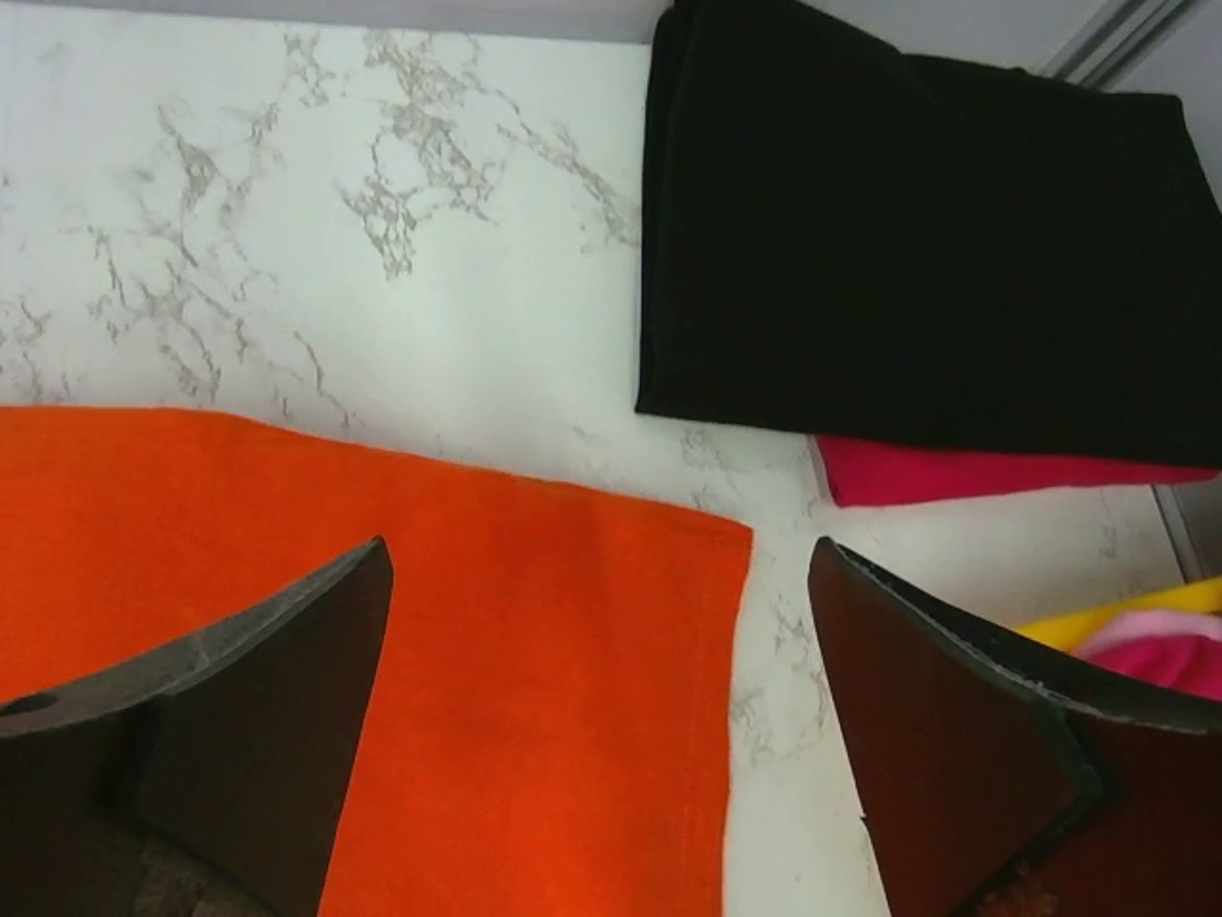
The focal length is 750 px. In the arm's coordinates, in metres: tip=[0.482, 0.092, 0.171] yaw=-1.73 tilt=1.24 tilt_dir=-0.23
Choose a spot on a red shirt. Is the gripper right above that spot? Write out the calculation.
Red shirt: pixel (993, 472)
Spot straight below the gripper: (525, 649)
Error right in the picture: about 0.208 m
Error up in the picture: about 0.079 m
Picture right, in the arm's axes = (cos(yaw), sin(yaw)) = (cos(-1.73), sin(-1.73)) = (-0.159, -0.987)
Picture up, in the arm's axes = (-sin(yaw), cos(yaw)) = (0.987, -0.159)
Move = error right * picture right + error up * picture up = 0.208 * (-0.159, -0.987) + 0.079 * (0.987, -0.159) = (0.045, -0.218) m
Target = tip + move = (0.482, 0.092) + (0.045, -0.218) = (0.527, -0.126) m
Length of the move = sqrt(0.045^2 + (-0.218)^2) = 0.223 m
Lined up (within 0.02 m)? 0.223 >= 0.02, so no
